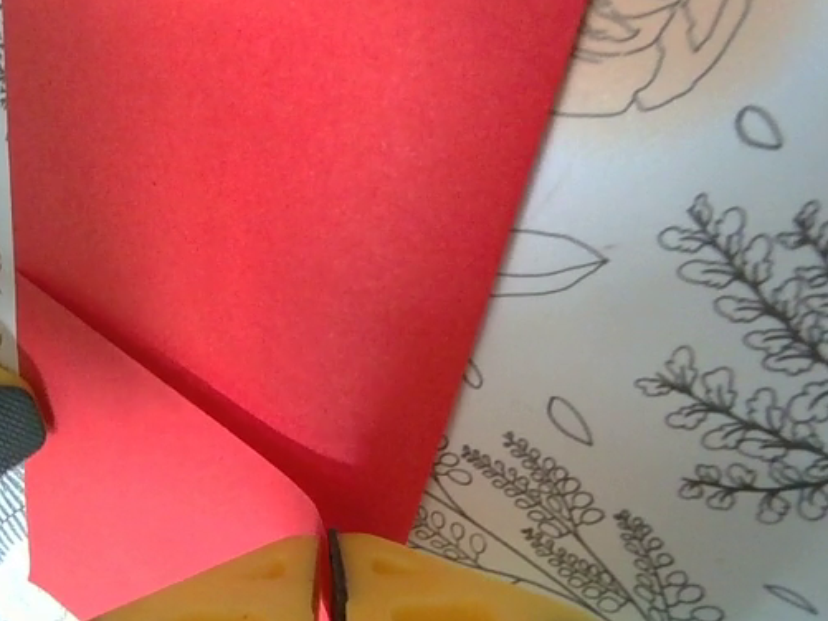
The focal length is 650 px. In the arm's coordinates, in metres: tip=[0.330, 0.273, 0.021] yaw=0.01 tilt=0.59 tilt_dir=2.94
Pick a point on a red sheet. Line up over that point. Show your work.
Red sheet: at (283, 136)
Where the gripper would land: (359, 529)
Error right in the image ~ -0.010 m
Error up in the image ~ 0.059 m
Image right, in the arm's axes = (cos(yaw), sin(yaw)) = (cos(0.01), sin(0.01)) = (1.000, 0.010)
Image up, in the arm's axes = (-sin(yaw), cos(yaw)) = (-0.010, 1.000)
Move = error right * image right + error up * image up = -0.010 * (1.000, 0.010) + 0.059 * (-0.010, 1.000) = (-0.011, 0.059) m
New position = tip + move = (0.330, 0.273) + (-0.011, 0.059) = (0.319, 0.332) m
Distance to move = sqrt((-0.011)**2 + 0.059**2) = 0.060 m
Already lined up (within 0.02 m)? 0.060 >= 0.02, so no
